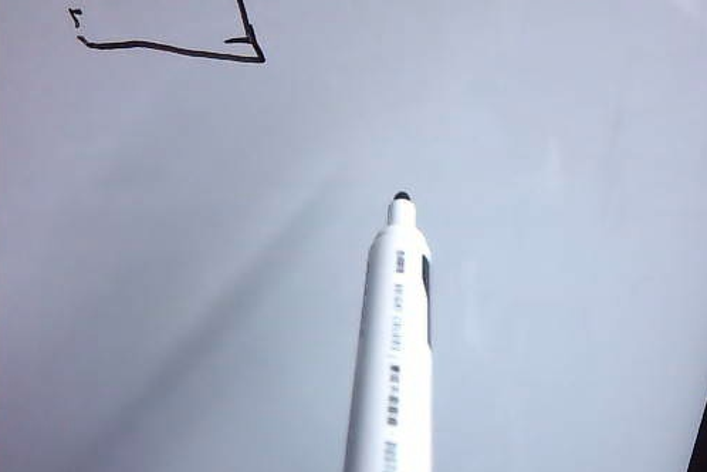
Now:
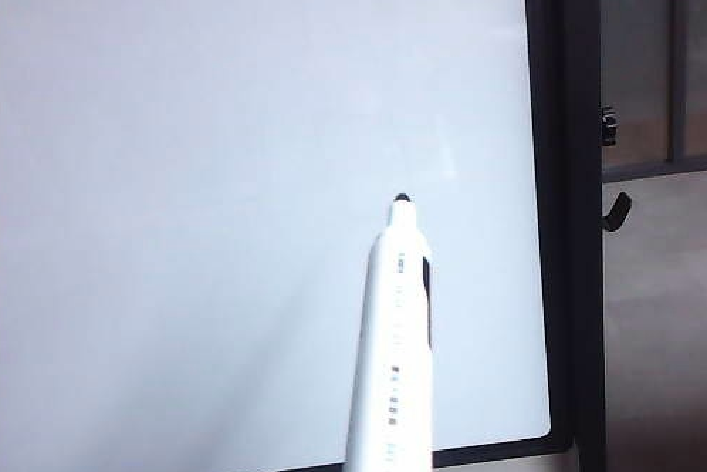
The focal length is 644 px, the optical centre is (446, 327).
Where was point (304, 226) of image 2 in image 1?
[477, 383]
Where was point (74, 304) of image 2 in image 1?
[246, 416]
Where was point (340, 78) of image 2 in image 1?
[546, 277]
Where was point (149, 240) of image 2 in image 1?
[327, 378]
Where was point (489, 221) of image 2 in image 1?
[658, 398]
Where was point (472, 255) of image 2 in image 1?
[632, 421]
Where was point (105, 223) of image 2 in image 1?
[289, 362]
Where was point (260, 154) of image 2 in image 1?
[451, 326]
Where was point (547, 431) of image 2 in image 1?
out of view
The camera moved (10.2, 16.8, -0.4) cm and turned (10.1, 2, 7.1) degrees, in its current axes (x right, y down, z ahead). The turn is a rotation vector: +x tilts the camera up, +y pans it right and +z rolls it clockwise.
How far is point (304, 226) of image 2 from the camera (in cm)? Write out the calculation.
In image 1: (477, 383)
Lens distortion: small
Without the rotation = (477, 383) rotated by (-10.1, -2, -7.1) degrees = (469, 497)
Shift in y = 497 - 226 = 271 px
Pixels from centre = 497 - 327 = 170 px
Depth = (focal length * move down - pixels from centre * move ahead) / shift = (644 * 16.8 - 170 * (-0.4)) / 271 = (10819.2 - (-68)) / 271 = 10887.2 / 271 = 40.2 cm
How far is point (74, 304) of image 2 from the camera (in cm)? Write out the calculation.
In image 1: (246, 416)
Lens distortion: small
Without the rotation = (246, 416) rotated by (-10.1, -2, -7.1) degrees = (232, 565)
Shift in y = 565 - 304 = 261 px
Pixels from centre = 565 - 327 = 238 px
Depth = (focal length * move down - pixels from centre * move ahead) / shift = (644 * 16.8 - 238 * (-0.4)) / 261 = (10819.2 - (-95.2)) / 261 = 10914.4 / 261 = 41.8 cm
